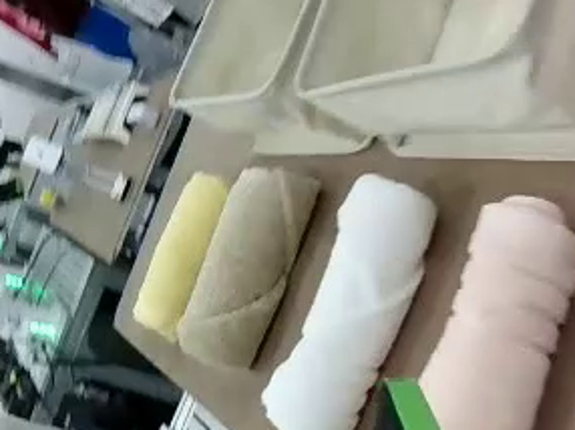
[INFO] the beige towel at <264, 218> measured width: 3.4 inches
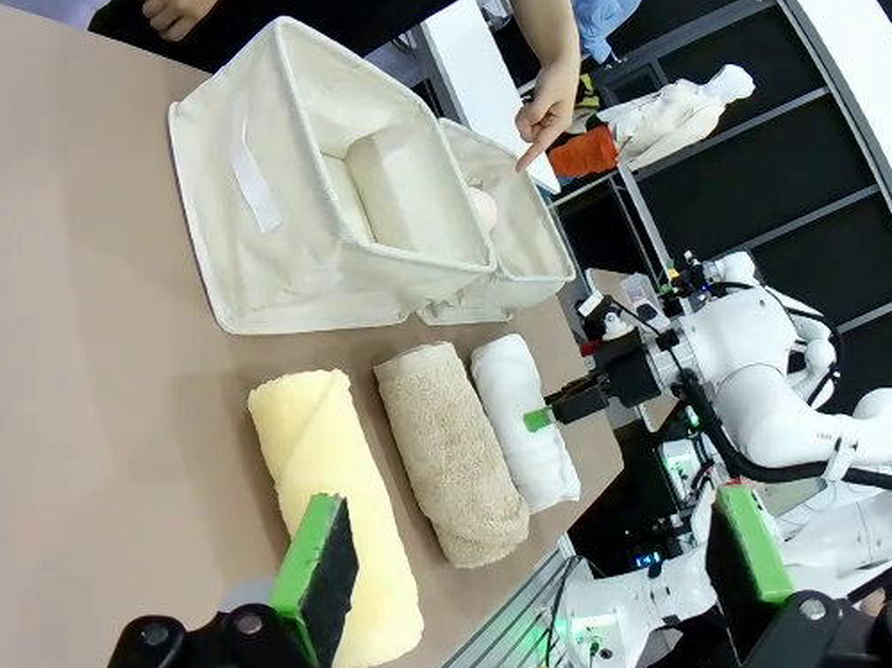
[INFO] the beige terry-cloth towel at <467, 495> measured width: 3.4 inches
